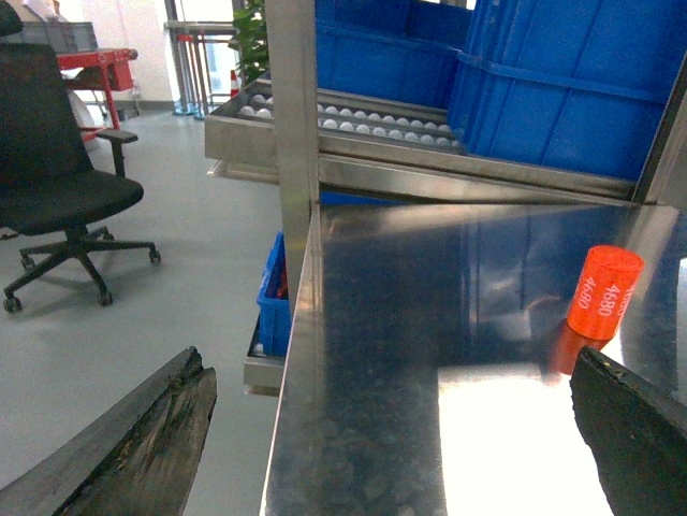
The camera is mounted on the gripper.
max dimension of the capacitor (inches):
3.7
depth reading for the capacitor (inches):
15.8
